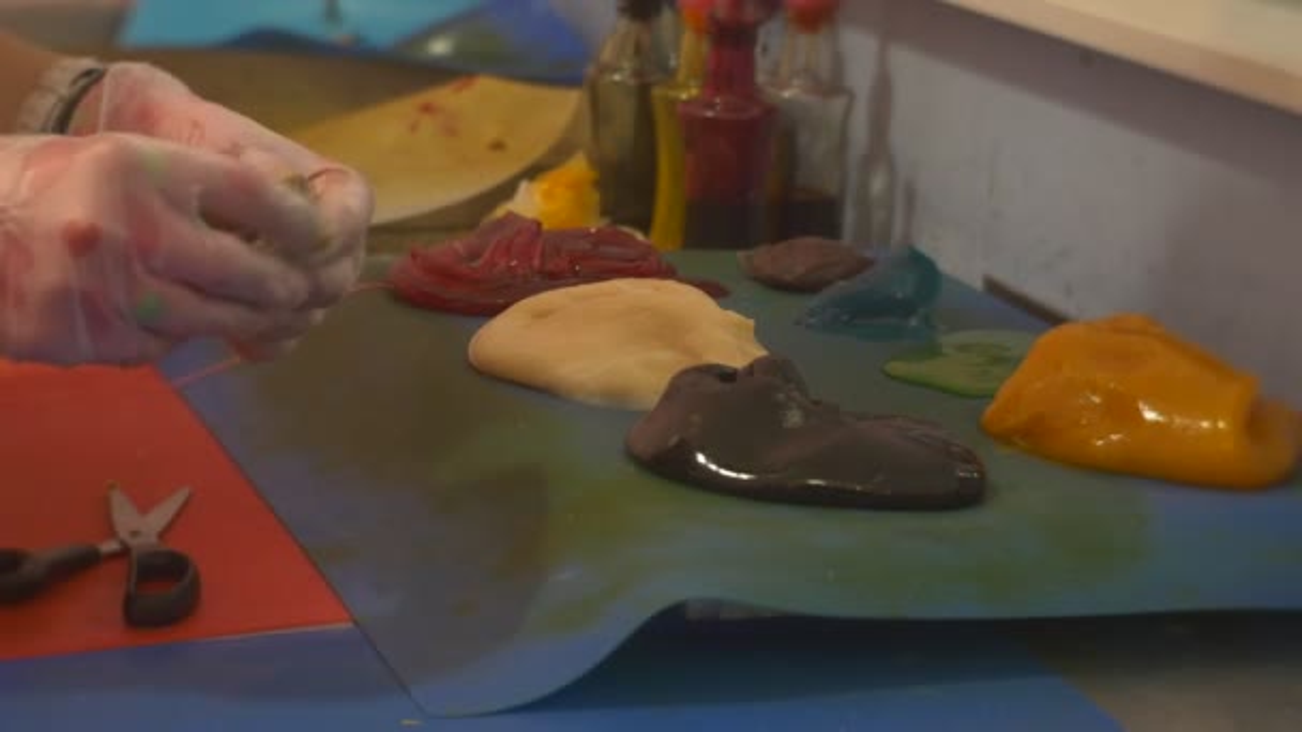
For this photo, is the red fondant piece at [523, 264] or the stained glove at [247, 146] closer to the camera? the stained glove
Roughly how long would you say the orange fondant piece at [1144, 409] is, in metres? 0.125m
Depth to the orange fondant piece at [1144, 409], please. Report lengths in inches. 43.2in
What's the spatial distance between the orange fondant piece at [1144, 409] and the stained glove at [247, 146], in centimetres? 39.3cm
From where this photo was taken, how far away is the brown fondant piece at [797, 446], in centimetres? 107.1cm
